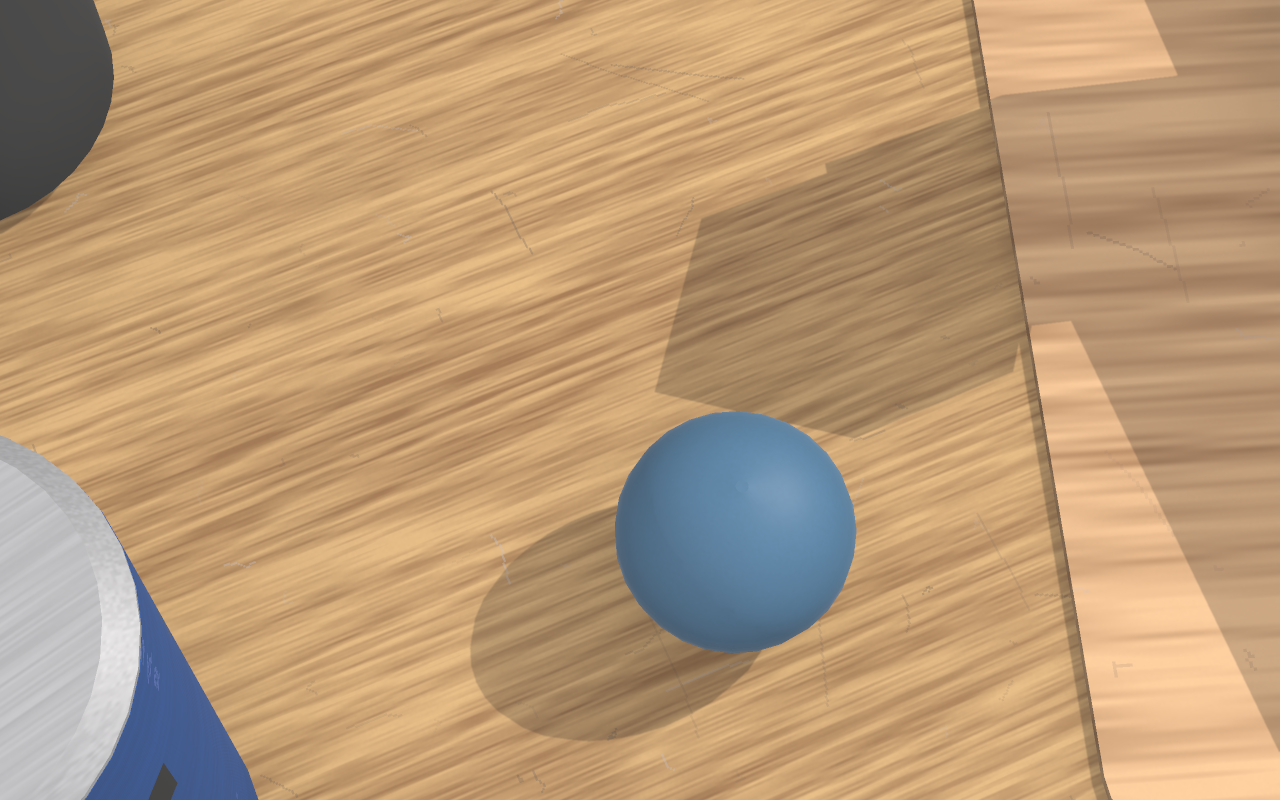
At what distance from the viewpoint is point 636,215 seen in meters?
0.443

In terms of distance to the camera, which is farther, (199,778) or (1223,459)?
(1223,459)

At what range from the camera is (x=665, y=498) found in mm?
377

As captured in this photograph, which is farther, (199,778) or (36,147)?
(36,147)

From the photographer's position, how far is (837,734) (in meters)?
0.400

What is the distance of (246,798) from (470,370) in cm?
9.9

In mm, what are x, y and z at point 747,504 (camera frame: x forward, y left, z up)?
(372, -18, -18)

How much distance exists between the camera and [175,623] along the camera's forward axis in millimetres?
406

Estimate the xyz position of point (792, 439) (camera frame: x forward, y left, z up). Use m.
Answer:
(0.383, -0.026, -0.007)

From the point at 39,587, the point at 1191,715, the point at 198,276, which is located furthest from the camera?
the point at 198,276

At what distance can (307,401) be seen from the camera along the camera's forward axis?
1.395ft

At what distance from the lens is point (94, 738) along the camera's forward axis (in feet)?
0.901

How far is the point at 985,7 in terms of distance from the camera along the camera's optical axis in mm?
462

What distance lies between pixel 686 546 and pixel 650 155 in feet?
0.348

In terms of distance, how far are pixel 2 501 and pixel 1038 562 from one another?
0.204 m

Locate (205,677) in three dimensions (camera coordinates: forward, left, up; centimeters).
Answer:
(40.2, 7.9, -5.1)

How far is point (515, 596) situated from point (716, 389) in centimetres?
5.7

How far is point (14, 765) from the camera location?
271 mm

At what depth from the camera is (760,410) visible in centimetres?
42.6

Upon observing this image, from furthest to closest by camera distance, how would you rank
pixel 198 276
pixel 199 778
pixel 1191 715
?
pixel 198 276 > pixel 1191 715 > pixel 199 778

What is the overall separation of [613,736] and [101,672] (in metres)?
0.140

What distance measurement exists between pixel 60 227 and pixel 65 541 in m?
0.171
